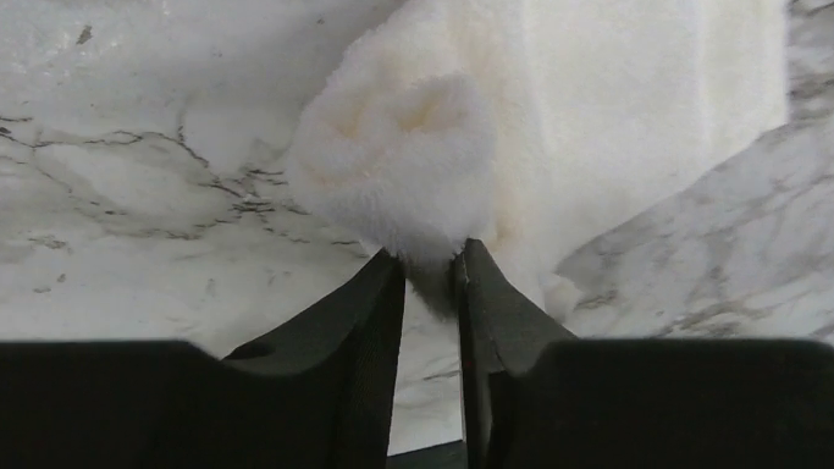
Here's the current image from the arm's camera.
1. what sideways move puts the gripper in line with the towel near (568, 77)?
right by 2.1 in
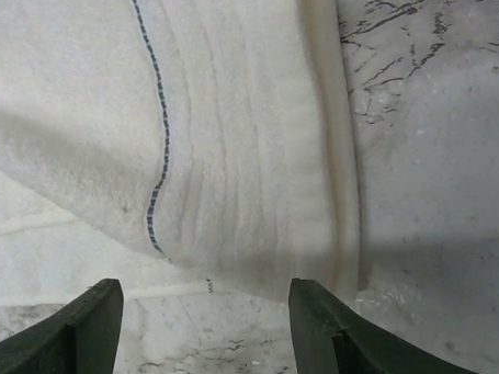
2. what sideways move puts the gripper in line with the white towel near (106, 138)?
left by 1.8 in
